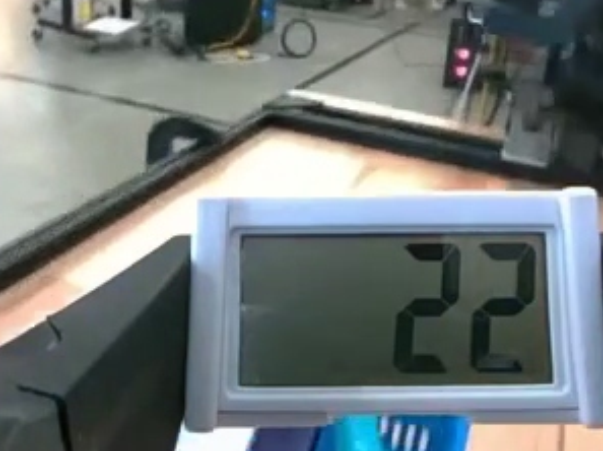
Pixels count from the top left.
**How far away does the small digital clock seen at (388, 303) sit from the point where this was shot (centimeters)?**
I'd estimate 9.4 centimeters.

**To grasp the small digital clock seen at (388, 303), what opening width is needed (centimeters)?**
The small digital clock seen at (388, 303): about 3.0 centimeters.

